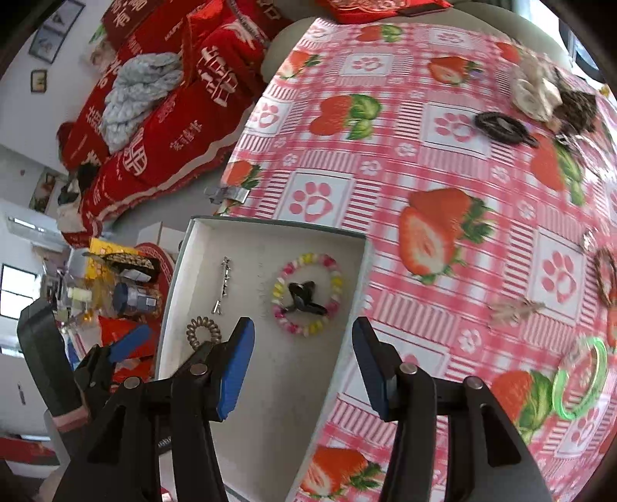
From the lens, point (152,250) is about 70.3 centimetres away.
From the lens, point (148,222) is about 140.7 centimetres away.
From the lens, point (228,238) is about 26.4 centimetres away.
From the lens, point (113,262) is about 50.6 centimetres away.
